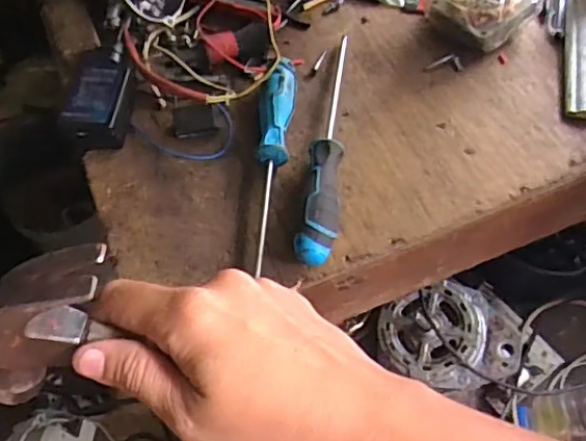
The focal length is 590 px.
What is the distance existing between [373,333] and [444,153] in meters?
0.26

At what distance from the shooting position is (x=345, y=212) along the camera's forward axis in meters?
0.49

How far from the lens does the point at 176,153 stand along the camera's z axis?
0.54 meters

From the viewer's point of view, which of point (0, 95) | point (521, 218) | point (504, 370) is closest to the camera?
point (521, 218)

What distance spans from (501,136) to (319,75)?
0.579 ft

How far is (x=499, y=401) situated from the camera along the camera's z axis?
705 millimetres

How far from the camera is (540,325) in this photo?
766 mm

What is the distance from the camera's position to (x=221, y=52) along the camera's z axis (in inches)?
22.13

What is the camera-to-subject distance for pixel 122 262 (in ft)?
1.57

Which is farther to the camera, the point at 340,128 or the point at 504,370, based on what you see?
the point at 504,370

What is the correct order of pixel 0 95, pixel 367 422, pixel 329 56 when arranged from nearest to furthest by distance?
pixel 367 422
pixel 329 56
pixel 0 95

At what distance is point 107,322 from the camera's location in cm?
25.0

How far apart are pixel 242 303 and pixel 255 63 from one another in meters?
0.39

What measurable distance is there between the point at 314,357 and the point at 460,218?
285mm

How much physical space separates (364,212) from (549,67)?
23.6 centimetres

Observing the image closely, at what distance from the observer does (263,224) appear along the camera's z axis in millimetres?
470

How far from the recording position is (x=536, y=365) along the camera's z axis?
2.344 feet

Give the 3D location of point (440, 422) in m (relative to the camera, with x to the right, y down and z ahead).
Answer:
(0.054, 0.074, 0.218)

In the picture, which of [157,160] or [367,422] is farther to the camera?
[157,160]

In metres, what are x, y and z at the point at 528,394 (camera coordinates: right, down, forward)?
(0.273, 0.202, 0.689)

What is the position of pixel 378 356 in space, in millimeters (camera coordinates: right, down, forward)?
(98, 155, 679)

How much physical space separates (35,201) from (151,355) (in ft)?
1.79

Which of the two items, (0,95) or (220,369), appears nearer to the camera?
(220,369)
